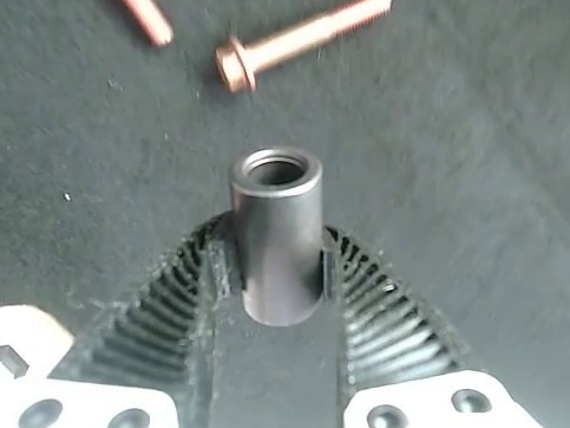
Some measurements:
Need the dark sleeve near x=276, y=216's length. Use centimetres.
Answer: 4.0 cm
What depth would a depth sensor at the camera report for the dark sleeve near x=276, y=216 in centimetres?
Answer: 10.6 cm
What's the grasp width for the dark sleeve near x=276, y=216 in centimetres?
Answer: 1.9 cm
